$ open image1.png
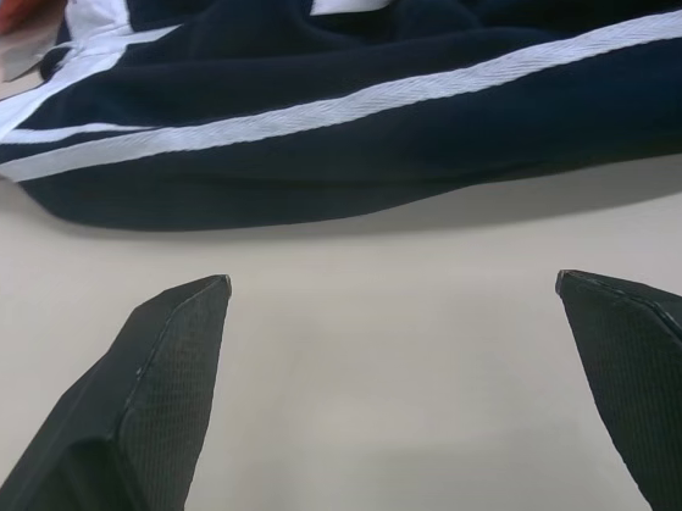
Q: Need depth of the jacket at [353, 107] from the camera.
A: 161mm.
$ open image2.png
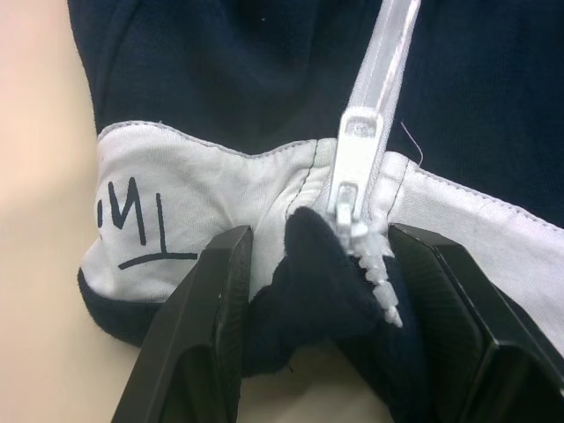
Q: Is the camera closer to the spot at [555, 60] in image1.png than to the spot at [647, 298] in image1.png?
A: No.
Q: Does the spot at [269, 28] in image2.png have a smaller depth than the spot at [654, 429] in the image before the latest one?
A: No.
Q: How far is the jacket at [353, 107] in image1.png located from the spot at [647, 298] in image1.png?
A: 112mm.
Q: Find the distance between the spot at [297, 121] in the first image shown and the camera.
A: 166mm.
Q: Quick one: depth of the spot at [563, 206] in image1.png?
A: 171mm.
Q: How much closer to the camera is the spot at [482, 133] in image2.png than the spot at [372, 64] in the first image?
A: 60mm.
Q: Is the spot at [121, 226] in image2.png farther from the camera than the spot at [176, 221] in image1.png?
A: No.
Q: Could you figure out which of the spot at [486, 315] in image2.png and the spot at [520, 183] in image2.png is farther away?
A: The spot at [520, 183] in image2.png.
